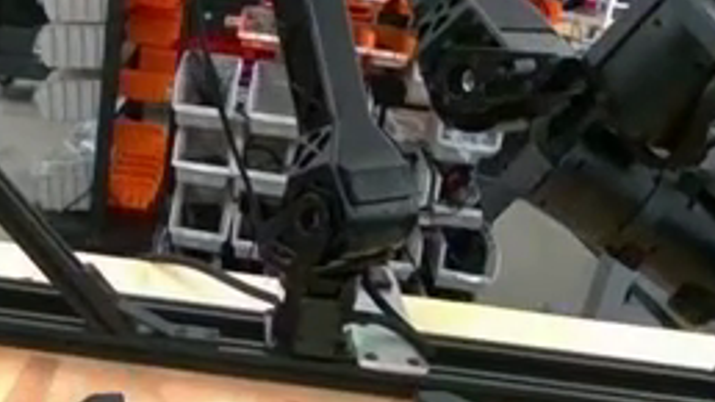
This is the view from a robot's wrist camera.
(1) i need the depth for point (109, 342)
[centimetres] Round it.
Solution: 61 cm
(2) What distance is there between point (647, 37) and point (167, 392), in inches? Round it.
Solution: 14 in
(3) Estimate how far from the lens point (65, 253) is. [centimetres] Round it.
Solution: 59 cm
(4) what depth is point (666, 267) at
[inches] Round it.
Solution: 19 in
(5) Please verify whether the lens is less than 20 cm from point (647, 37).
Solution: no
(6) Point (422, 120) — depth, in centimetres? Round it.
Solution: 225 cm
